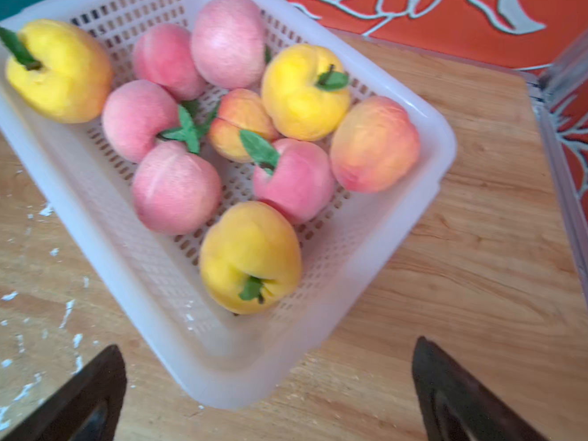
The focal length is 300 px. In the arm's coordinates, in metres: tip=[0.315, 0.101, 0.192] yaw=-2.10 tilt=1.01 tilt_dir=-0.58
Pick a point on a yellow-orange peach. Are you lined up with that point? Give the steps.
Yellow-orange peach: pixel (374, 152)
Where the gripper would land if lowered straight down: (260, 368)
Gap right in the picture ≈ 0.083 m
Gap up in the picture ≈ 0.137 m
Picture right, in the arm's axes = (cos(yaw), sin(yaw)) = (cos(-2.10), sin(-2.10)) = (-0.505, -0.863)
Picture up, in the arm's axes = (-sin(yaw), cos(yaw)) = (0.863, -0.505)
Move = gap right × picture right + gap up × picture up = 0.083 × (-0.505, -0.863) + 0.137 × (0.863, -0.505) = (0.076, -0.141) m
Target = tip + move = (0.315, 0.101) + (0.076, -0.141) = (0.391, -0.040) m
Distance to move = √(0.076² + (-0.141)²) = 0.160 m
Lined up (within 0.02 m)? 0.160 ≥ 0.02, so no
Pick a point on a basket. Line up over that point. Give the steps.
Basket: pixel (200, 341)
Where the gripper would land if lowered straight down: (260, 368)
Gap right in the picture ≈ -0.035 m
Gap up in the picture ≈ 0.013 m
Picture right, in the arm's axes = (cos(yaw), sin(yaw)) = (cos(-2.10), sin(-2.10)) = (-0.505, -0.863)
Picture up, in the arm's axes = (-sin(yaw), cos(yaw)) = (0.863, -0.505)
Move = gap right × picture right + gap up × picture up = -0.035 × (-0.505, -0.863) + 0.013 × (0.863, -0.505) = (0.029, 0.024) m
Target = tip + move = (0.315, 0.101) + (0.029, 0.024) = (0.344, 0.125) m
Distance to move = √(0.029² + 0.024²) = 0.038 m
Already lined up (within 0.02 m)? 0.038 ≥ 0.02, so no
